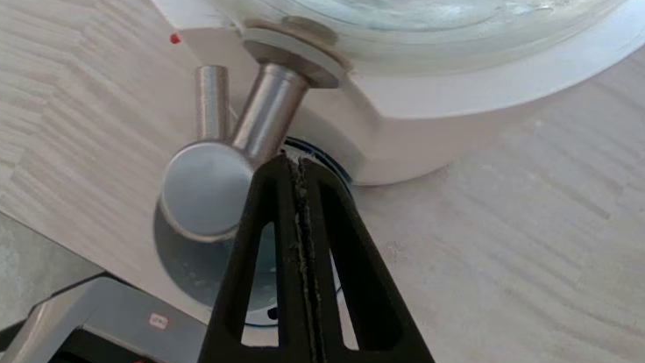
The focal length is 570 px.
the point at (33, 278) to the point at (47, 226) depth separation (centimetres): 74
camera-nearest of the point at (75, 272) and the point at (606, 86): point at (606, 86)
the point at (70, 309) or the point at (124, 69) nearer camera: point at (124, 69)
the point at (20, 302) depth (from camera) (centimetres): 112
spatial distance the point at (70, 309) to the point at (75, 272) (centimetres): 25
